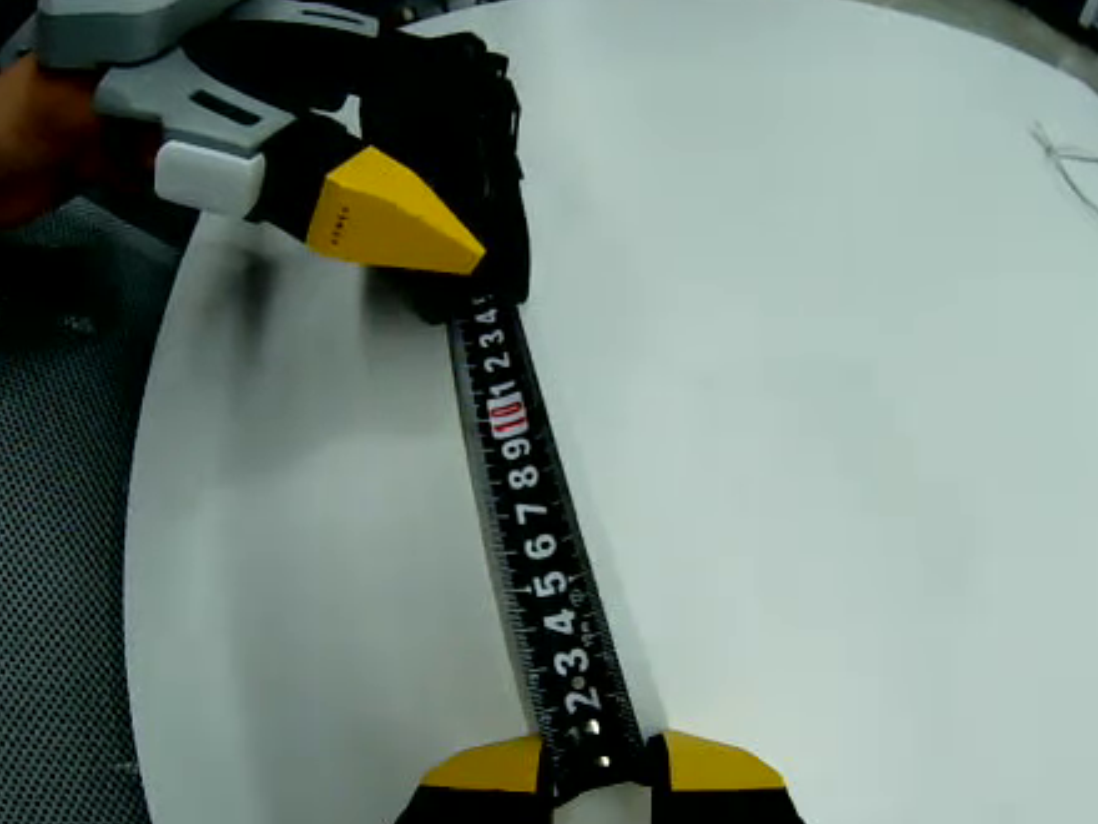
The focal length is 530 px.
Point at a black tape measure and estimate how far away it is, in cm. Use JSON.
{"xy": [552, 610], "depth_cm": 11.8}
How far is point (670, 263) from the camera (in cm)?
18.1
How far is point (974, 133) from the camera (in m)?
0.24
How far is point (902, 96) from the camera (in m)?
0.25
